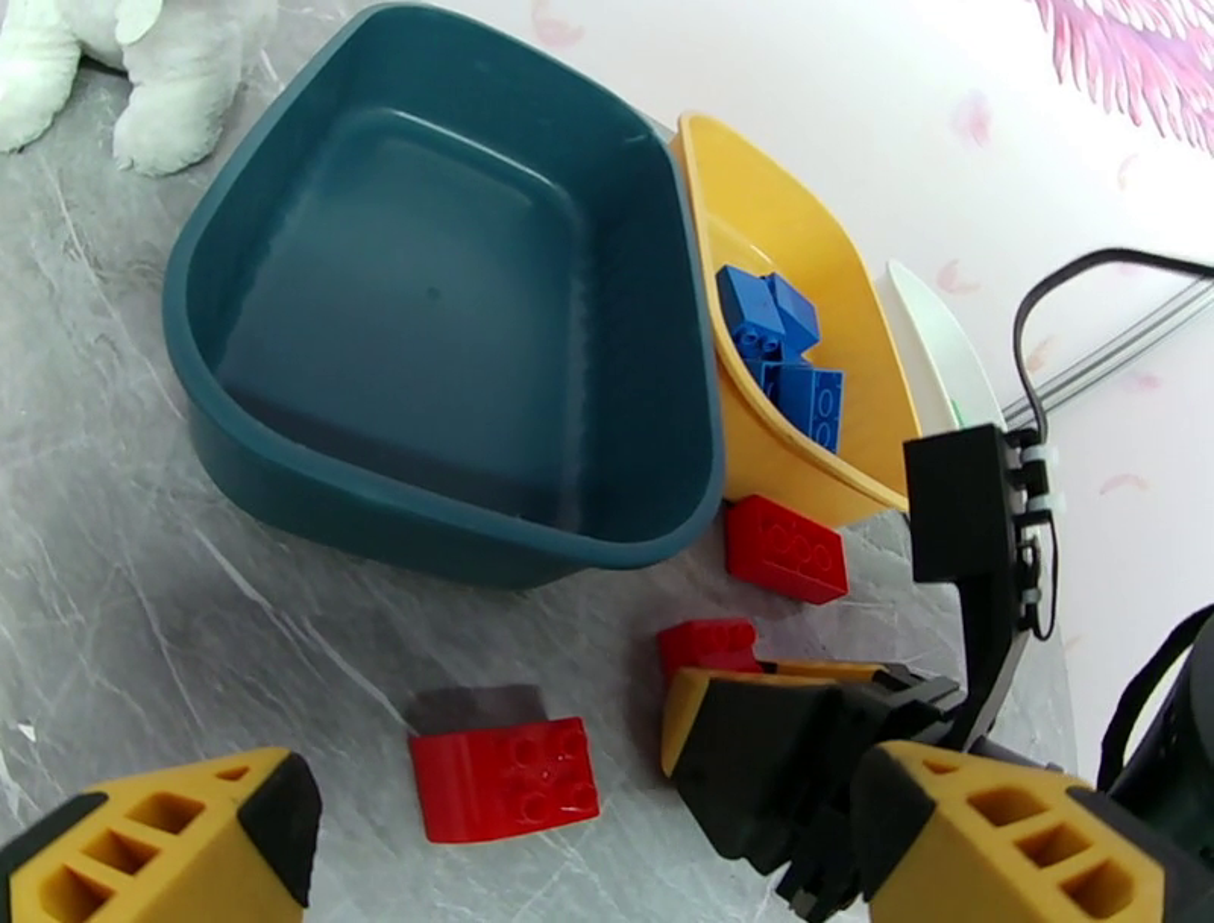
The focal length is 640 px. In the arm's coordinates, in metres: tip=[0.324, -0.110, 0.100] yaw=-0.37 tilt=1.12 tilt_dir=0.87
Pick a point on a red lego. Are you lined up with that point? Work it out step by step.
Red lego: at (500, 784)
Spot straight below the gripper: (405, 791)
Error right in the image ~ 0.021 m
Error up in the image ~ 0.004 m
Image right, in the arm's axes = (cos(yaw), sin(yaw)) = (cos(-0.37), sin(-0.37)) = (0.932, -0.362)
Image up, in the arm's axes = (-sin(yaw), cos(yaw)) = (0.362, 0.932)
Move = error right * image right + error up * image up = 0.021 * (0.932, -0.362) + 0.004 * (0.362, 0.932) = (0.021, -0.004) m
Target = tip + move = (0.324, -0.110) + (0.021, -0.004) = (0.345, -0.114) m
Length of the move = sqrt(0.021**2 + (-0.004)**2) = 0.021 m
Lined up (within 0.02 m)? 0.021 >= 0.02, so no
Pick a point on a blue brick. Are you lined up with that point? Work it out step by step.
Blue brick: at (798, 319)
Spot straight below the gripper: (405, 791)
Error right in the image ~ 0.179 m
Error up in the image ~ 0.247 m
Image right, in the arm's axes = (cos(yaw), sin(yaw)) = (cos(-0.37), sin(-0.37)) = (0.932, -0.362)
Image up, in the arm's axes = (-sin(yaw), cos(yaw)) = (0.362, 0.932)
Move = error right * image right + error up * image up = 0.179 * (0.932, -0.362) + 0.247 * (0.362, 0.932) = (0.256, 0.165) m
Target = tip + move = (0.324, -0.110) + (0.256, 0.165) = (0.580, 0.055) m
Length of the move = sqrt(0.256**2 + 0.165**2) = 0.305 m
Lined up (within 0.02 m)? 0.305 >= 0.02, so no
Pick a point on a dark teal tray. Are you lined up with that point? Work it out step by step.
Dark teal tray: at (436, 315)
Spot straight below the gripper: (405, 791)
Error right in the image ~ -0.012 m, after correcting for the viewing angle (in raw pixels, the point is right of the landing spot)
Error up in the image ~ 0.167 m
Image right, in the arm's axes = (cos(yaw), sin(yaw)) = (cos(-0.37), sin(-0.37)) = (0.932, -0.362)
Image up, in the arm's axes = (-sin(yaw), cos(yaw)) = (0.362, 0.932)
Move = error right * image right + error up * image up = -0.012 * (0.932, -0.362) + 0.167 * (0.362, 0.932) = (0.049, 0.160) m
Target = tip + move = (0.324, -0.110) + (0.049, 0.160) = (0.373, 0.050) m
Length of the move = sqrt(0.049**2 + 0.160**2) = 0.167 m
Lined up (within 0.02 m)? 0.167 >= 0.02, so no
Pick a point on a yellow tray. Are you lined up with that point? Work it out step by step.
Yellow tray: at (761, 222)
Spot straight below the gripper: (405, 791)
Error right in the image ~ 0.177 m
Error up in the image ~ 0.342 m
Image right, in the arm's axes = (cos(yaw), sin(yaw)) = (cos(-0.37), sin(-0.37)) = (0.932, -0.362)
Image up, in the arm's axes = (-sin(yaw), cos(yaw)) = (0.362, 0.932)
Move = error right * image right + error up * image up = 0.177 * (0.932, -0.362) + 0.342 * (0.362, 0.932) = (0.289, 0.255) m
Target = tip + move = (0.324, -0.110) + (0.289, 0.255) = (0.613, 0.145) m
Length of the move = sqrt(0.289**2 + 0.255**2) = 0.385 m
Lined up (within 0.02 m)? 0.385 >= 0.02, so no
